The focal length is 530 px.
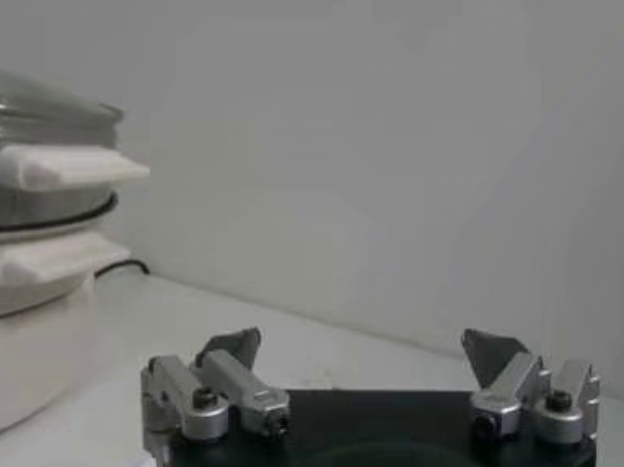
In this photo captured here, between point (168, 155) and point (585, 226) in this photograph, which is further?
point (168, 155)

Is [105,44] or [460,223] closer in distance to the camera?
[460,223]

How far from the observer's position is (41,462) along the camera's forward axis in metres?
0.36

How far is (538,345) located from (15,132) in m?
0.55

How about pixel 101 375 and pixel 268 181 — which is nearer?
pixel 101 375

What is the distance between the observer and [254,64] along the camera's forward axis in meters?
0.64

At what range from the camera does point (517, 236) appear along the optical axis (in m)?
0.59

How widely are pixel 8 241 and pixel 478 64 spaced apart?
47.5 centimetres

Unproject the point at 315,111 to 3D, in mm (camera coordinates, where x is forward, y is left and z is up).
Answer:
(629, -5, 145)

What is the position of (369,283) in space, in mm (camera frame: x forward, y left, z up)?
(647, -70, -61)

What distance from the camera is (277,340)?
1.947 ft

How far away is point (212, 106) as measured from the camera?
667 millimetres

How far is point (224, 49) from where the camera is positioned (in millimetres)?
650

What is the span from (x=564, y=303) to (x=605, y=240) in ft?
0.27

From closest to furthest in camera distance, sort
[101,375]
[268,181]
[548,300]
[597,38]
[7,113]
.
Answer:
[7,113]
[101,375]
[597,38]
[548,300]
[268,181]

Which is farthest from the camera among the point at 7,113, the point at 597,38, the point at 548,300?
the point at 548,300

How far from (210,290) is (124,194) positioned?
17.4 centimetres

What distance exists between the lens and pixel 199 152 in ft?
2.23

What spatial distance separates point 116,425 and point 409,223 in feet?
1.21

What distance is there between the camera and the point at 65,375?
0.42m

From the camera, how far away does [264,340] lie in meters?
0.59

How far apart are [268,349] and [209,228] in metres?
0.20

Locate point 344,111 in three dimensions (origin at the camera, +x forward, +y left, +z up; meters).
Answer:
(0.619, -0.039, 0.143)
